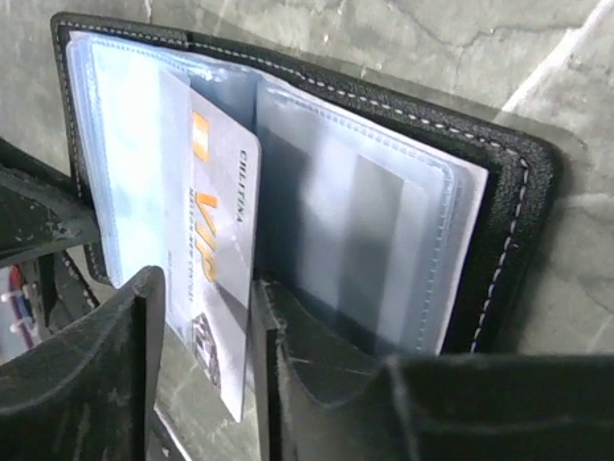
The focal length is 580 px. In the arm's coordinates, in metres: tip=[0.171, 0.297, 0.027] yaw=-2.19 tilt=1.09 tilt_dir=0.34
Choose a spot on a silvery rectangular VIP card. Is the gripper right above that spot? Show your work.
Silvery rectangular VIP card: pixel (225, 145)
Spot straight below the gripper: (218, 278)
Offset right in the picture ~ 0.006 m
Offset up in the picture ~ 0.038 m
Picture right, in the arm's axes = (cos(yaw), sin(yaw)) = (cos(-2.19), sin(-2.19)) = (-0.580, -0.814)
Picture up, in the arm's axes = (-sin(yaw), cos(yaw)) = (0.814, -0.580)
Move = offset right * picture right + offset up * picture up = 0.006 * (-0.580, -0.814) + 0.038 * (0.814, -0.580) = (0.027, -0.027) m
New position = tip + move = (0.171, 0.297) + (0.027, -0.027) = (0.198, 0.270) m
Length of the move = sqrt(0.027**2 + (-0.027)**2) = 0.038 m
Lined up (within 0.02 m)? 0.038 >= 0.02, so no
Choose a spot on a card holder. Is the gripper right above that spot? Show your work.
Card holder: pixel (416, 186)
Spot straight below the gripper: (218, 278)
Offset right in the picture ~ 0.054 m
Offset up in the picture ~ 0.038 m
Picture right, in the arm's axes = (cos(yaw), sin(yaw)) = (cos(-2.19), sin(-2.19)) = (-0.580, -0.814)
Picture up, in the arm's axes = (-sin(yaw), cos(yaw)) = (0.814, -0.580)
Move = offset right * picture right + offset up * picture up = 0.054 * (-0.580, -0.814) + 0.038 * (0.814, -0.580) = (0.000, -0.066) m
New position = tip + move = (0.171, 0.297) + (0.000, -0.066) = (0.171, 0.231) m
Length of the move = sqrt(0.000**2 + (-0.066)**2) = 0.066 m
Lined up (within 0.02 m)? 0.066 >= 0.02, so no
